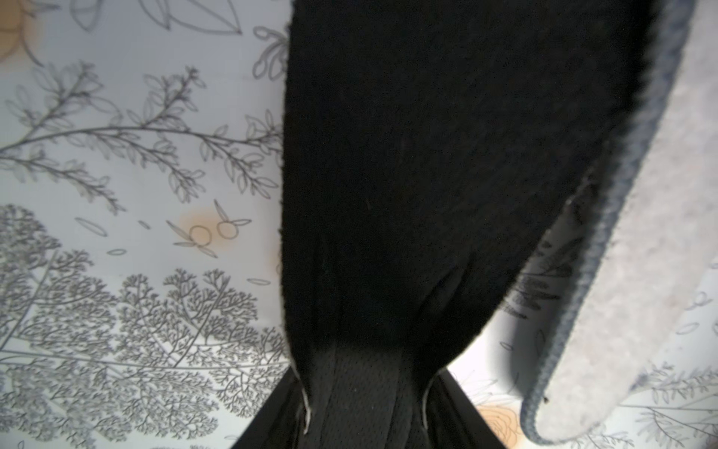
the grey insole at (640, 233) horizontal side vs hand: right
the grey insole at (640, 233) vertical offset from gripper line, end-effector frame (cm; use signs: + is up): +5.4
